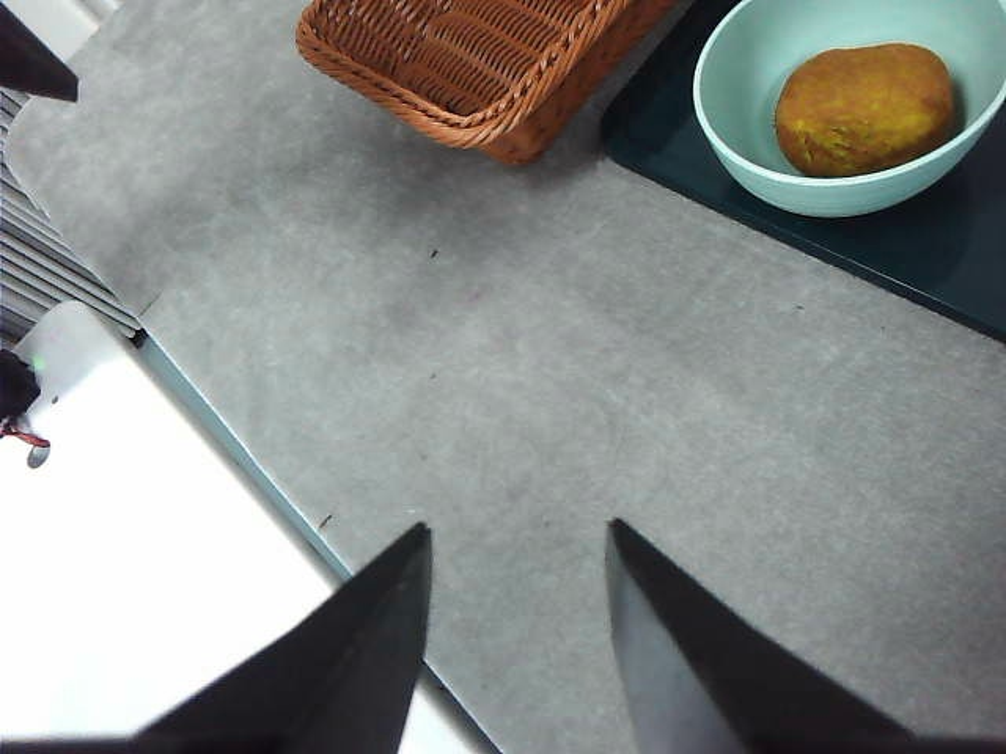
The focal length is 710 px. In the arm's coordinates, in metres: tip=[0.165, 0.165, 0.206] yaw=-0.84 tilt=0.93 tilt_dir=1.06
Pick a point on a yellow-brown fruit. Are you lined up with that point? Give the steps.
Yellow-brown fruit: pixel (865, 106)
Going straight down, the gripper lands at: (702, 661)
Error right in the picture ≈ 0.096 m
Error up in the picture ≈ 0.201 m
Picture right, in the arm's axes = (cos(yaw), sin(yaw)) = (cos(-0.84), sin(-0.84)) = (0.667, -0.745)
Picture up, in the arm's axes = (-sin(yaw), cos(yaw)) = (0.745, 0.667)
Move = error right × picture right + error up × picture up = 0.096 × (0.667, -0.745) + 0.201 × (0.745, 0.667) = (0.214, 0.063) m
Target = tip + move = (0.165, 0.165) + (0.214, 0.063) = (0.379, 0.228) m
Distance to move = √(0.214² + 0.063²) = 0.223 m
Lined up (within 0.02 m)? 0.223 ≥ 0.02, so no
